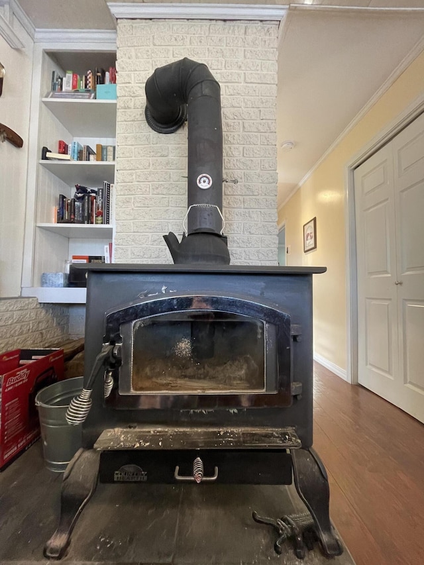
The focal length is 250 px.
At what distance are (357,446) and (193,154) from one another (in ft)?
5.59

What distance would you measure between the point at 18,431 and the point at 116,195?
49.3 inches

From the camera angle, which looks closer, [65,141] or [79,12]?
[79,12]

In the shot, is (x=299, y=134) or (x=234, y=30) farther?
(x=299, y=134)

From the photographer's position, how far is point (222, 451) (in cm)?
78

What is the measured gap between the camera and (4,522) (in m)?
0.83

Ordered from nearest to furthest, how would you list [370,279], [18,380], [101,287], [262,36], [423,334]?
[101,287], [18,380], [262,36], [423,334], [370,279]

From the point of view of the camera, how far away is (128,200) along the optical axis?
1.41 meters

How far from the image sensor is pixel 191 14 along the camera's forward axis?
1.40 metres

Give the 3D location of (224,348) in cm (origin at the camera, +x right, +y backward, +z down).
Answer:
(5, -95, 25)

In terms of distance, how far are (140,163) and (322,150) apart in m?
2.41

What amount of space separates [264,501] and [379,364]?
1.72 metres

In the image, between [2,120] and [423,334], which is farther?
[423,334]

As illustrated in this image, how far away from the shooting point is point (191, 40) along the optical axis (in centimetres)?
141

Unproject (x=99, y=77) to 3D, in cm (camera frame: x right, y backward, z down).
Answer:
(-75, -168, -137)

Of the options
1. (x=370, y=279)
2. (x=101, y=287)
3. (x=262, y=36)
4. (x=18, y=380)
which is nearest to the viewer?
(x=101, y=287)

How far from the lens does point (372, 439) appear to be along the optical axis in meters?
1.45

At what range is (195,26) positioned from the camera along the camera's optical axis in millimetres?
1420

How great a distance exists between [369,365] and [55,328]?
2608mm

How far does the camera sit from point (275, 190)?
140 cm

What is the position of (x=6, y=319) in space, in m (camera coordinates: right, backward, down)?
(-1.18, -1.44, 0.21)

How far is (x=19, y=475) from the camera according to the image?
105cm

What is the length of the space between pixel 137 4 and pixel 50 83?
0.79 m
